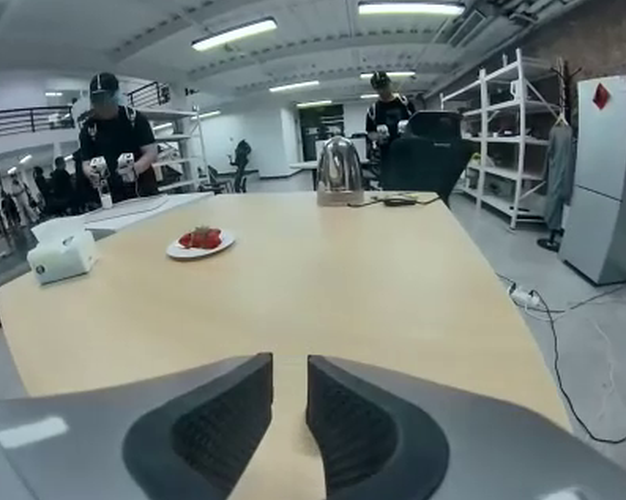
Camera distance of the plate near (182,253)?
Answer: It's about 44.1 cm away.
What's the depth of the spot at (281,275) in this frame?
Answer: Its depth is about 36.3 cm.
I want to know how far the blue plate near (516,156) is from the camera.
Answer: I can't answer that: there isn't a blue plate in the photo.
